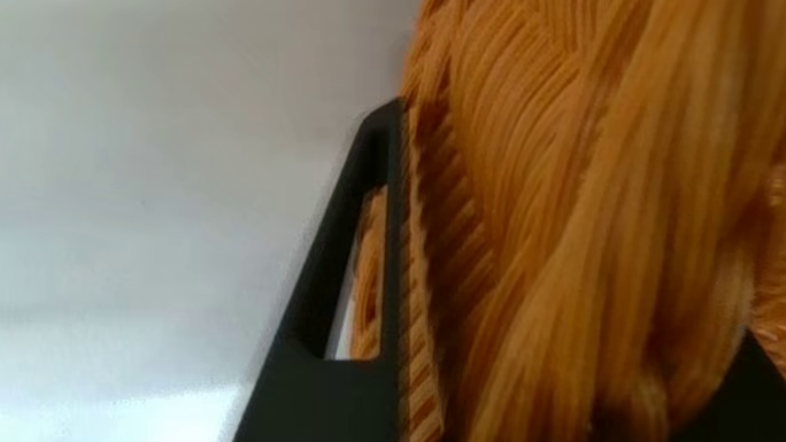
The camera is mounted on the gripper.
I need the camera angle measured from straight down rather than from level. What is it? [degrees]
48
